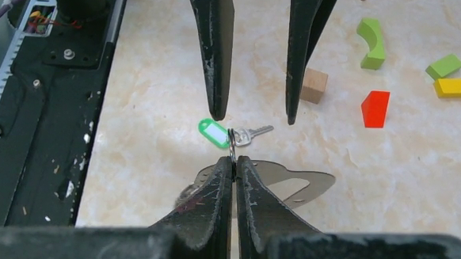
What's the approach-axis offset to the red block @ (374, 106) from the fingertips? 8.3 in
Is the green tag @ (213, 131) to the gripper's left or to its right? left
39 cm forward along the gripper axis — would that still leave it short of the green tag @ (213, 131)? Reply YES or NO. NO
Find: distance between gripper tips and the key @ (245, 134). 10.8 in
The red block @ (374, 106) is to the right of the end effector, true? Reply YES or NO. YES
